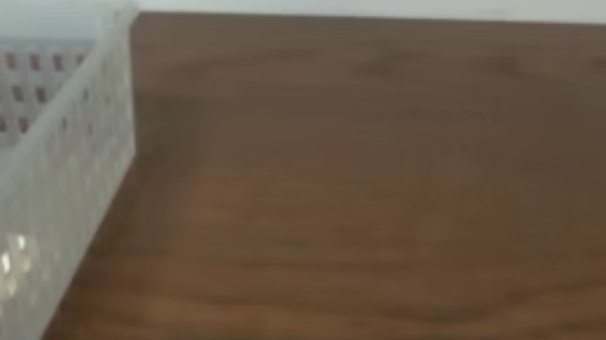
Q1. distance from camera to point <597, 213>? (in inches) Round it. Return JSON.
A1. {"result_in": 15}

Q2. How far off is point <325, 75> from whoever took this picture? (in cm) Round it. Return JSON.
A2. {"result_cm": 53}

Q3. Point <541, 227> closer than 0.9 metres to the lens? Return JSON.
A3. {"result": true}

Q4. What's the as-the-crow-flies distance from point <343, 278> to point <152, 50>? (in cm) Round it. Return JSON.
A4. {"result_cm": 29}

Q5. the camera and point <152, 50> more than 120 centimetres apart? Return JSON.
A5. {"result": false}

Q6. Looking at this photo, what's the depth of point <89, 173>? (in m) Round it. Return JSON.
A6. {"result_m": 0.37}

